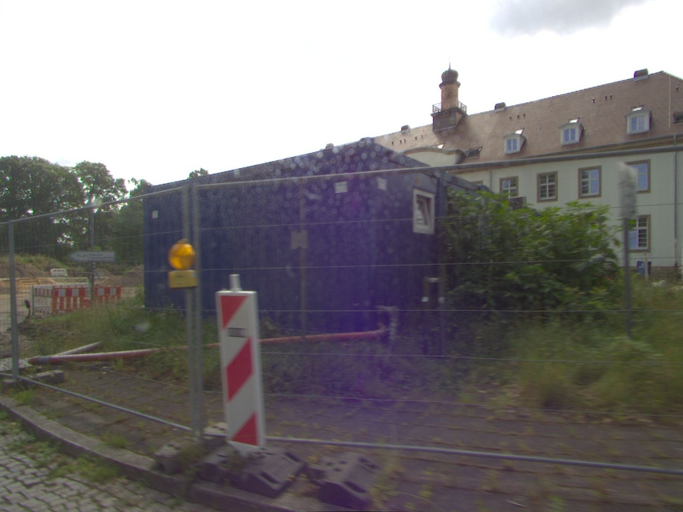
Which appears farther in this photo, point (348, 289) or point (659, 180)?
point (659, 180)

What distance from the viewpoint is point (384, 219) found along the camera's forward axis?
6.10 meters

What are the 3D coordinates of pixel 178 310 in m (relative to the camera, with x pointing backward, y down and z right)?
(-7.93, 0.99, -3.05)

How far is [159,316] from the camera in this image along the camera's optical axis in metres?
7.33

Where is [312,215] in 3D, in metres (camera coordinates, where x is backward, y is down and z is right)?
(-6.44, -0.60, -0.45)

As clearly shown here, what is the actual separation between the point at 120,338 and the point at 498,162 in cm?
647

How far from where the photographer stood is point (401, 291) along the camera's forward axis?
6.45 metres

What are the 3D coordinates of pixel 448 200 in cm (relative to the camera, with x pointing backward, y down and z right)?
(-802, -102, 206)

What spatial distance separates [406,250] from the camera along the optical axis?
663 cm

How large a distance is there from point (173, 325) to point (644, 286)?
9.36 metres

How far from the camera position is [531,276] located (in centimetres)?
665

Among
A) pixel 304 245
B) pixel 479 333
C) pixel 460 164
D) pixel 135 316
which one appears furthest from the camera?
pixel 135 316

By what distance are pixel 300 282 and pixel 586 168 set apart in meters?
31.7

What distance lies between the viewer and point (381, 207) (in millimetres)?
6016

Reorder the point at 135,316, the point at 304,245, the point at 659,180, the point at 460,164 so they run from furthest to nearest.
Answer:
the point at 659,180
the point at 135,316
the point at 304,245
the point at 460,164

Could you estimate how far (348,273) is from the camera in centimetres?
605

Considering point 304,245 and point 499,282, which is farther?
point 499,282

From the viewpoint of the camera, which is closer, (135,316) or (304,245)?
(304,245)

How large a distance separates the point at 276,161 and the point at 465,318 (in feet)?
12.7

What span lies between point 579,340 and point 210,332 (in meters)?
5.07

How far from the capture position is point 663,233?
28.1 m

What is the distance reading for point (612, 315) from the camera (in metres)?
5.52

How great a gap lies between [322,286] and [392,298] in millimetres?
1064
